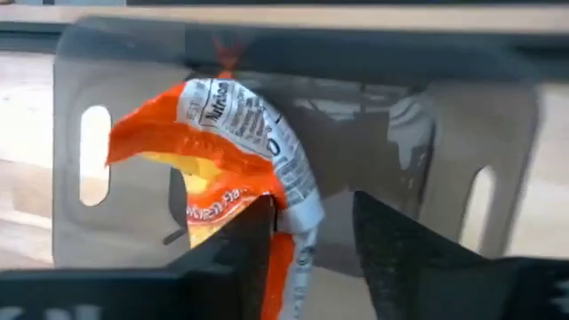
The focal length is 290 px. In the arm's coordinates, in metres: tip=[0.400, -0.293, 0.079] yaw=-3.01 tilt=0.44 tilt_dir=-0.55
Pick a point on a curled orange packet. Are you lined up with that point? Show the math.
Curled orange packet: pixel (222, 133)
Going straight down, the gripper lands at: (312, 208)
Error right in the picture ≈ -0.033 m
Error up in the picture ≈ 0.029 m
Picture right, in the arm's axes = (cos(yaw), sin(yaw)) = (cos(-3.01), sin(-3.01)) = (-0.991, -0.131)
Picture up, in the arm's axes = (-sin(yaw), cos(yaw)) = (0.131, -0.991)
Move = error right × picture right + error up × picture up = -0.033 × (-0.991, -0.131) + 0.029 × (0.131, -0.991) = (0.037, -0.024) m
Target = tip + move = (0.400, -0.293) + (0.037, -0.024) = (0.437, -0.317) m
Distance to move = √(0.037² + (-0.024)²) = 0.044 m
Lined up (within 0.02 m)? 0.044 ≥ 0.02, so no
